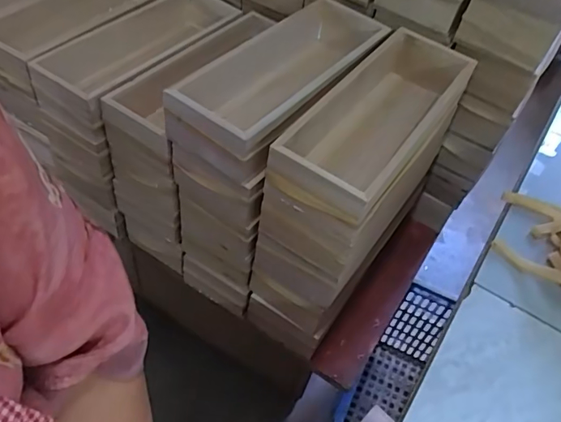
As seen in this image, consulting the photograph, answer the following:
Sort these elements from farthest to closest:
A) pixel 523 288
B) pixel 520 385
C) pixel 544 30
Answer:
pixel 544 30
pixel 523 288
pixel 520 385

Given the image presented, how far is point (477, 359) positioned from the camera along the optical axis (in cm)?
41.3

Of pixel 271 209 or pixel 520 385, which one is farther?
pixel 271 209

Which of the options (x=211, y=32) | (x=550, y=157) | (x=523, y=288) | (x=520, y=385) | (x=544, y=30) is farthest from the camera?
(x=550, y=157)

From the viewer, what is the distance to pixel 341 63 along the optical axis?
54.3 cm

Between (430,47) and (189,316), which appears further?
(189,316)

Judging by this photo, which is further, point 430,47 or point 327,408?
point 327,408

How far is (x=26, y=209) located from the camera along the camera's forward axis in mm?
209

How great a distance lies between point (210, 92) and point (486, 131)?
36.7 cm

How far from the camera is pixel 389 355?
3.699 feet

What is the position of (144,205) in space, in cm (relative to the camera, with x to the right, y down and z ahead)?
(-17.5, -0.7, 63.5)

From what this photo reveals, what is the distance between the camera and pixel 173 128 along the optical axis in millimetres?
496

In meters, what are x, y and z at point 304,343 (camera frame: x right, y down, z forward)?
(0.030, 0.166, 0.618)

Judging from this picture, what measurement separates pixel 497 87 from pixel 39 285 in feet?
1.84

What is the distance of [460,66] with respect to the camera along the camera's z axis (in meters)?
0.57

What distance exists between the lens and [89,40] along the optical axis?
0.81 metres

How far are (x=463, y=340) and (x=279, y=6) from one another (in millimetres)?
529

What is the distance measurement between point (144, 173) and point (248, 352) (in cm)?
57.2

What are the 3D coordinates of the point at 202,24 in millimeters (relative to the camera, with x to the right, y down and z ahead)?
(-118, -281, 744)

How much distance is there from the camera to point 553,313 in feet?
1.47

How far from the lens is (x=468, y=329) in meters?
0.43

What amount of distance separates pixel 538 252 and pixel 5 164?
48.7 centimetres

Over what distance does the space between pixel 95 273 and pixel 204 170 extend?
0.820 ft
